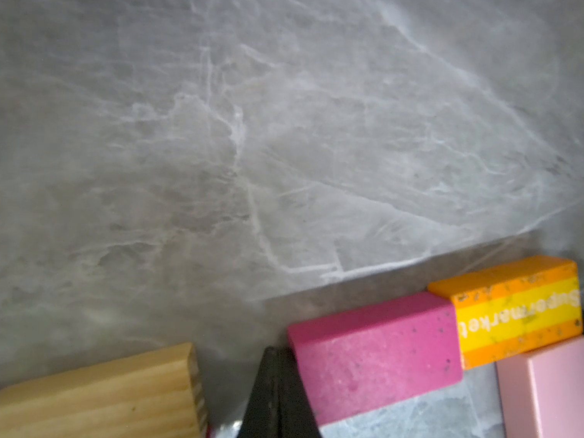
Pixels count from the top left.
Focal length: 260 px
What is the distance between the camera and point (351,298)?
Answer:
roughly 10.5 cm
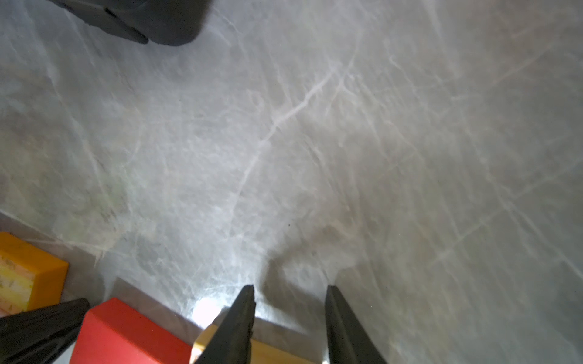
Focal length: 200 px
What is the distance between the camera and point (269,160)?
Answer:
roughly 10.6 cm
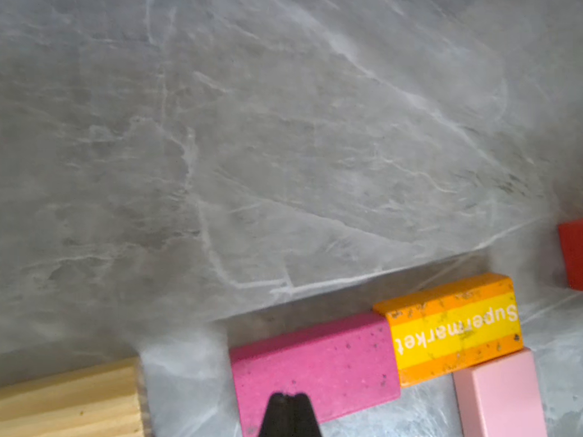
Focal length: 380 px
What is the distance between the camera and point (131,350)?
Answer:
roughly 13.8 cm
